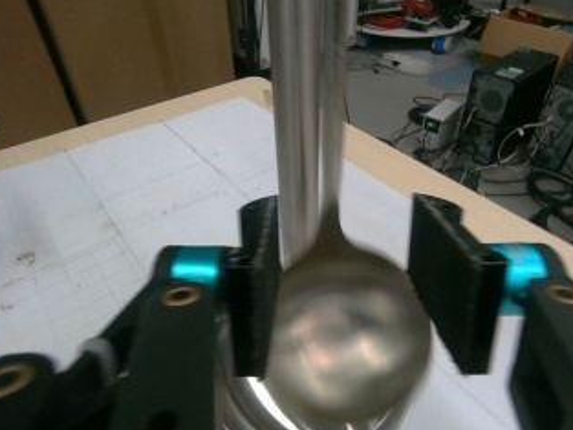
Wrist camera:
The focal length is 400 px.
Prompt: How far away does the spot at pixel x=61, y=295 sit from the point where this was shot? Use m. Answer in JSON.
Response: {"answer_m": 0.34}

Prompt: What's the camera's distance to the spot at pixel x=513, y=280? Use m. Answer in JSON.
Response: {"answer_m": 0.07}

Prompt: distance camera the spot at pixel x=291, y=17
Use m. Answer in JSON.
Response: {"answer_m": 0.13}

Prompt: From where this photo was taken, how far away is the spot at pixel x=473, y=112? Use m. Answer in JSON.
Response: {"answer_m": 1.51}

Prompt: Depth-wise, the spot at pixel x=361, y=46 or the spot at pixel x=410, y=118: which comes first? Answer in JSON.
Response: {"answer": "spot at pixel x=410, y=118"}

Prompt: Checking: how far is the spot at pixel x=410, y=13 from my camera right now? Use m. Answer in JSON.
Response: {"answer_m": 2.60}

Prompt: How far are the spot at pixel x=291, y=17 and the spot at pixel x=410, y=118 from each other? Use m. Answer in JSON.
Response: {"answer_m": 1.91}

